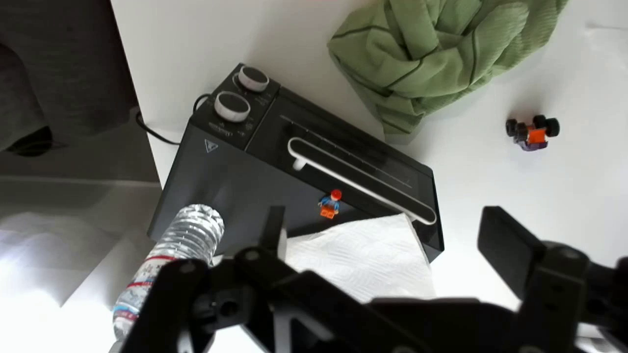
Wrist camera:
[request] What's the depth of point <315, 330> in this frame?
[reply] ~8.2 cm
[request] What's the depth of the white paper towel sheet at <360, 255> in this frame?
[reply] ~47.2 cm
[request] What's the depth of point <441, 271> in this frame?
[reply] ~75.1 cm
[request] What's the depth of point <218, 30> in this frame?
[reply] ~54.0 cm
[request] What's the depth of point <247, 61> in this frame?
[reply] ~55.8 cm
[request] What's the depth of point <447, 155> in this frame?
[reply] ~61.3 cm
